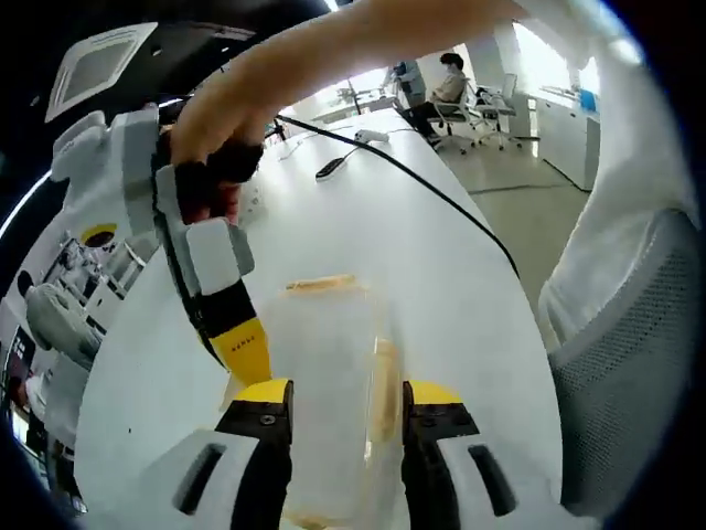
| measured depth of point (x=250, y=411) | 6 centimetres |
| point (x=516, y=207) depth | 137 centimetres |
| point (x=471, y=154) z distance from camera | 212 centimetres |
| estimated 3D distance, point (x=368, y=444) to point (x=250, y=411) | 14 centimetres |
